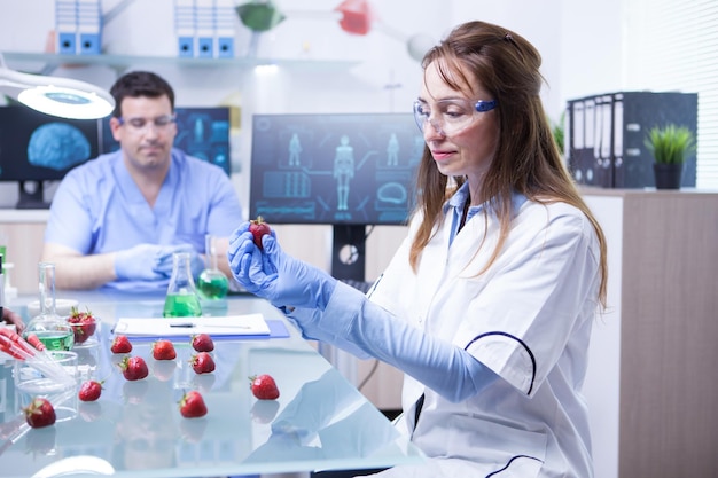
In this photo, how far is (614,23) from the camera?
12.9 ft

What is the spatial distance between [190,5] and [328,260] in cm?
181

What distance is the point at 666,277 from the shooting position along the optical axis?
289 centimetres

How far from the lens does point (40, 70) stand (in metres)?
4.34

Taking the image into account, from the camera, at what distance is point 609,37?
155 inches

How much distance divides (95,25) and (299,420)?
11.0ft

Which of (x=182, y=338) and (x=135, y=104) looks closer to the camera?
(x=182, y=338)

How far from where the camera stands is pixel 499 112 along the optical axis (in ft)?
5.41

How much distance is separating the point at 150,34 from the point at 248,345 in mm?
2969

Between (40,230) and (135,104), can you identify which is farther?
(40,230)

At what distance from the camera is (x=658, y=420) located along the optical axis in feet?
9.57

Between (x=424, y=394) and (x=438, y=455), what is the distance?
0.41 ft

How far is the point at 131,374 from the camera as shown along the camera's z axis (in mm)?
1519

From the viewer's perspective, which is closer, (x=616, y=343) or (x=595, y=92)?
(x=616, y=343)

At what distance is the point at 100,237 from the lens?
10.5 feet

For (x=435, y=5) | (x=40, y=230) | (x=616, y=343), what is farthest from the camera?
(x=435, y=5)

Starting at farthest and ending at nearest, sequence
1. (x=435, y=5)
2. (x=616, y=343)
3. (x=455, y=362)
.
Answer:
(x=435, y=5)
(x=616, y=343)
(x=455, y=362)

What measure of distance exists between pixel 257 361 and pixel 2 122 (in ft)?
9.56

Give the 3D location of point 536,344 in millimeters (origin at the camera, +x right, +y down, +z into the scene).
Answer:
(288, 171, 1501)

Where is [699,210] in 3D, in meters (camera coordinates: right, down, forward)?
(1.07, -0.09, 2.90)

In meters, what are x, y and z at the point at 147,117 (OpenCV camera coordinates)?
(-0.74, -0.42, 3.22)

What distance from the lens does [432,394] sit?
66.2 inches

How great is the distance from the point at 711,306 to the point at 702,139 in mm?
829
